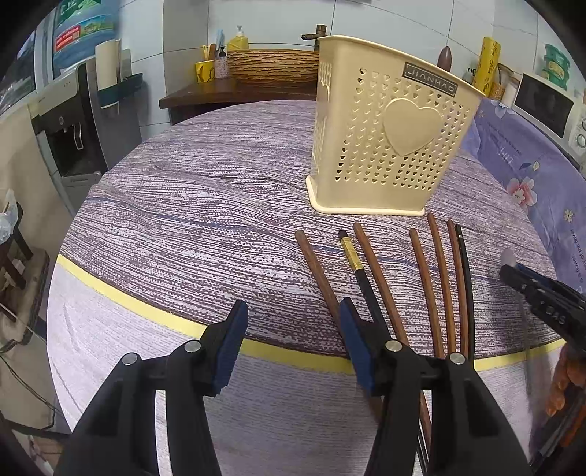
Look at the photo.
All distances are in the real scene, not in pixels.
For the log: distance between point 153,99 and point 154,216? Reply in plain English. -> 30.6 in
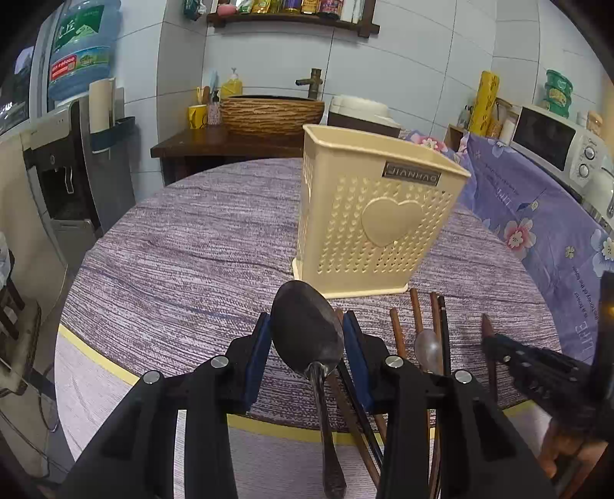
For the log: distance between point 390,66 and point 267,250? Reply in plain English. -> 43.9 in
